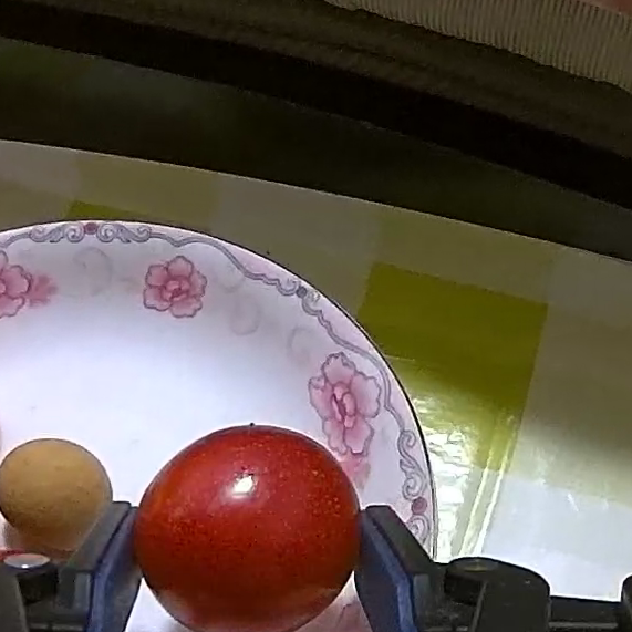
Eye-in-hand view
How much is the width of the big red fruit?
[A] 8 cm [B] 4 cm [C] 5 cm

B

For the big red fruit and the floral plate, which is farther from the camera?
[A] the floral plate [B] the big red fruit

A

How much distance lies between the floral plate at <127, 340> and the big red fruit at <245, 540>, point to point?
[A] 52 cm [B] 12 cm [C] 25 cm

B

